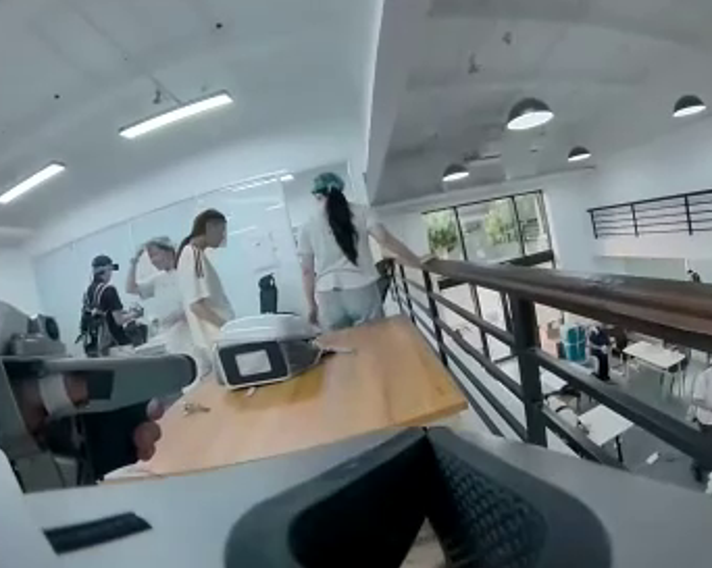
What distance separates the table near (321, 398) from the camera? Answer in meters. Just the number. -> 0.89
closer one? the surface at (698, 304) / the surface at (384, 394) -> surface at (698, 304)
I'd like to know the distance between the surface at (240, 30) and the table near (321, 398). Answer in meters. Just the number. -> 3.54
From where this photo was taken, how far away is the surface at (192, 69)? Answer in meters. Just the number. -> 3.05
